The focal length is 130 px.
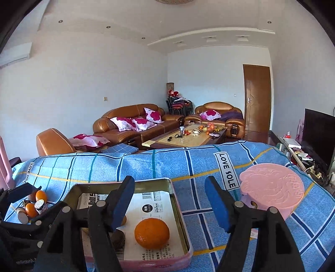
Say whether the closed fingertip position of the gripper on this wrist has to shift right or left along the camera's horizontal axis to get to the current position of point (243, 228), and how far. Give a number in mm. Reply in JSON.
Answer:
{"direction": "right", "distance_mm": 41}

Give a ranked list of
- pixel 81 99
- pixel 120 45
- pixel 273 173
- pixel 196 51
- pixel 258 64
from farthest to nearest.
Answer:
pixel 196 51 → pixel 258 64 → pixel 120 45 → pixel 81 99 → pixel 273 173

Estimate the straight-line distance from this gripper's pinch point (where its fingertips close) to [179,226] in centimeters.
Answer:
9.8

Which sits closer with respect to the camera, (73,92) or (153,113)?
(73,92)

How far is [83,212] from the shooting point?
6.4 centimetres

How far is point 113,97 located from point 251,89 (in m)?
3.809

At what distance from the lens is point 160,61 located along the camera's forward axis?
12.105ft

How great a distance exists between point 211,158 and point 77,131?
2480 millimetres

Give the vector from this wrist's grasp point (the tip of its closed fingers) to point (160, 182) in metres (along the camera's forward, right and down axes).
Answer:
(0.098, -0.015, 0.034)

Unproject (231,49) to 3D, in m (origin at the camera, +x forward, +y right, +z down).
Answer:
(2.839, 1.956, -2.949)

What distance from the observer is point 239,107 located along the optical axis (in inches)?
133.61

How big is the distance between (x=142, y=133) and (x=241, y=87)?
3.219 meters

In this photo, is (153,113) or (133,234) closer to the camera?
(133,234)

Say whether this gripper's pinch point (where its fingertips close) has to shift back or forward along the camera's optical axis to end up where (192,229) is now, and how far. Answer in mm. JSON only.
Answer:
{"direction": "forward", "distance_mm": 33}

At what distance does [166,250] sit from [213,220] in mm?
91

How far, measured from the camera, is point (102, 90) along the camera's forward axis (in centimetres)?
229.0

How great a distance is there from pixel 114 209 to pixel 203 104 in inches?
165.11

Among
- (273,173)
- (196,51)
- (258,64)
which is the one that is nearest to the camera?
(273,173)

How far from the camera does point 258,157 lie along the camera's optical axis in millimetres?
249

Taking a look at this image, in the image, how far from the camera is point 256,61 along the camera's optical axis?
2.605 meters

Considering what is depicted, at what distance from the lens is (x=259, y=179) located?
0.453 feet

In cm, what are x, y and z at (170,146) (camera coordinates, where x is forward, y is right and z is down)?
(138.3, 1.8, 2.9)

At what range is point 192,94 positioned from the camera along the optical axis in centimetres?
396.7

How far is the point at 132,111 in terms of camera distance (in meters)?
2.749

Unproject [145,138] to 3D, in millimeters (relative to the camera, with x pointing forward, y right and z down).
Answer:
(2188, -407, -100)

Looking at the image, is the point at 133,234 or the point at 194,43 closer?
the point at 133,234

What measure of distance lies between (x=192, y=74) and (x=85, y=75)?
320.1 centimetres
